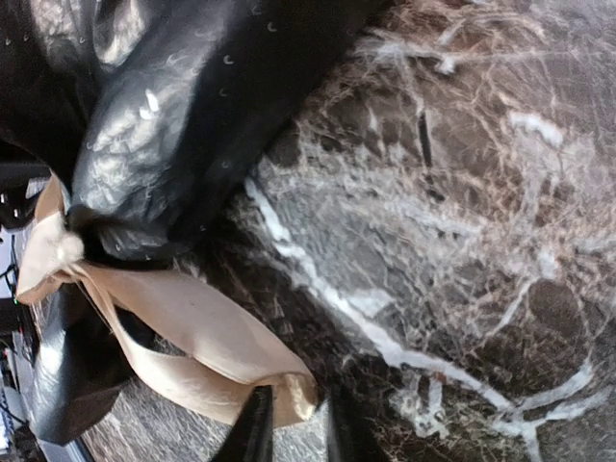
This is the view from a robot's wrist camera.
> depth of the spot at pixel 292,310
I'd say 10.9 cm.
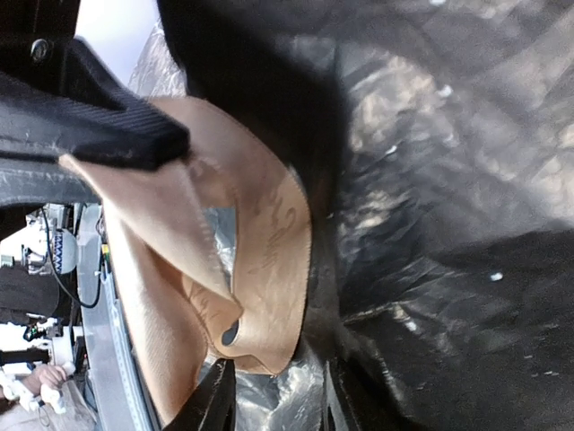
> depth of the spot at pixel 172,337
I'd say 6.2 cm.
